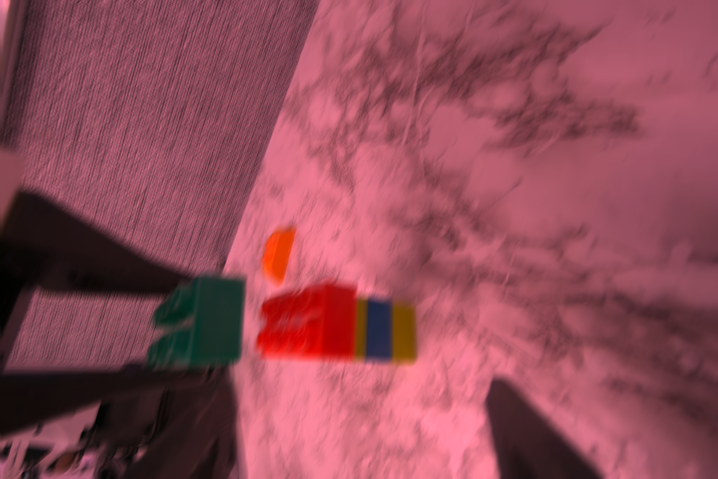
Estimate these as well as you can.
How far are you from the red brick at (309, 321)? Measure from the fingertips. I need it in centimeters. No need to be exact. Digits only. 6
